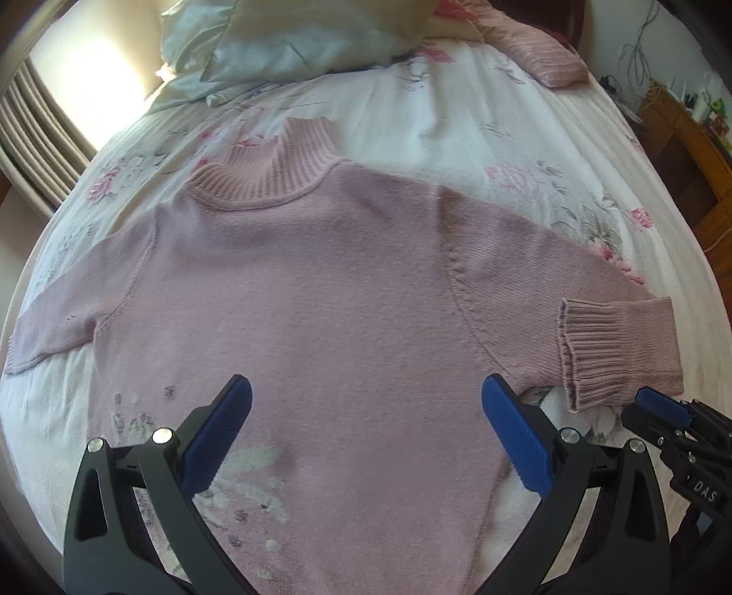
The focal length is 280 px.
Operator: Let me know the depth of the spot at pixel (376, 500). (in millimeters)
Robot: 165
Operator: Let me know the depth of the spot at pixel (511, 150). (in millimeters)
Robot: 306
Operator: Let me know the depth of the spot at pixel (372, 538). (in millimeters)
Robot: 152
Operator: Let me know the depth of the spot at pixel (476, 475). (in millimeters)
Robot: 165
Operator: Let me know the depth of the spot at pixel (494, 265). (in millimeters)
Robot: 226
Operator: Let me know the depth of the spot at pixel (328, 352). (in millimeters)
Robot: 207
